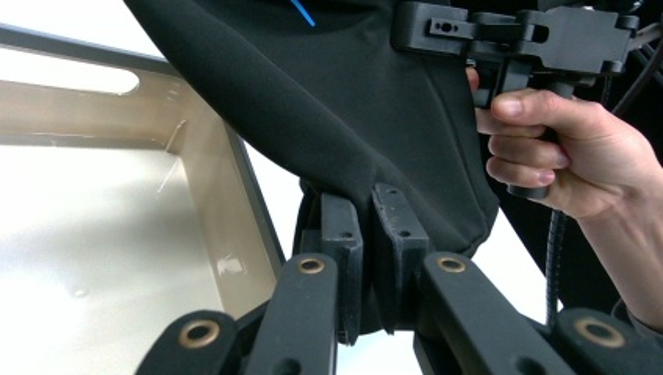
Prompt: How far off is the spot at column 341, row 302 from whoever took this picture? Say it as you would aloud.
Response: Eight centimetres

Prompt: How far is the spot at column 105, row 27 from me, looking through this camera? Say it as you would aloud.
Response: Thirty-four centimetres

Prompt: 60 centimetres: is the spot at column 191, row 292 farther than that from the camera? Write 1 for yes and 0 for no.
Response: 0

